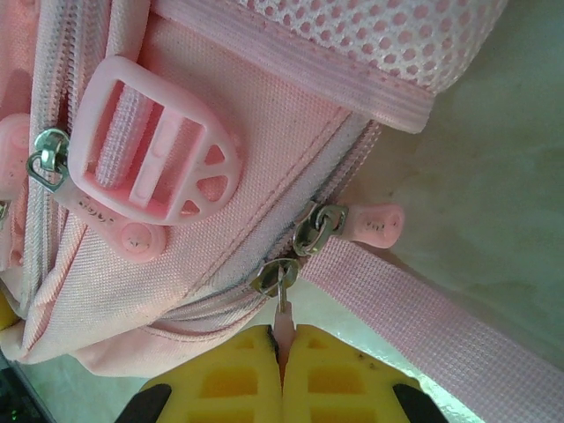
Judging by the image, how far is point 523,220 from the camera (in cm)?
10.1

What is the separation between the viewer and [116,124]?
0.077 meters

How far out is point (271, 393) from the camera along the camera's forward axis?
0.061m

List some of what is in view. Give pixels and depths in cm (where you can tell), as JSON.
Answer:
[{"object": "pink strap", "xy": [441, 327]}, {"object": "pink buckle", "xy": [154, 159], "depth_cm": 7.8}, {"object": "mesh pocket", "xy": [397, 36]}, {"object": "bag", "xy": [256, 115], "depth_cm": 7.9}, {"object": "pale table", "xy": [493, 176], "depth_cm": 10.6}]

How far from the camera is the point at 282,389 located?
62mm

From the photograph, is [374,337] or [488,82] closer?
[488,82]

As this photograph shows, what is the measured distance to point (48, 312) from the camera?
0.390ft

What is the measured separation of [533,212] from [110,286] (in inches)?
4.97

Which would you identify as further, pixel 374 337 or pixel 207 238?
pixel 374 337

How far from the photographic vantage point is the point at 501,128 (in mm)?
104

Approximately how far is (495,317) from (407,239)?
0.117 feet

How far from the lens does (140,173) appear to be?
0.259 feet

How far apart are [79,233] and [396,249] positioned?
10.3cm

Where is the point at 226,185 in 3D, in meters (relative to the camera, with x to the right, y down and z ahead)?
(-0.013, -0.007, 0.082)

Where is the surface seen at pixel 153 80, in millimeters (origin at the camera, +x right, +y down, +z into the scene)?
(-27, -28, 72)

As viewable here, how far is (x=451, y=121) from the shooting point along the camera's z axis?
113 millimetres

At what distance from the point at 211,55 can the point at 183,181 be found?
0.028 m

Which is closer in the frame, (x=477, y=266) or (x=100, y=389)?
(x=477, y=266)
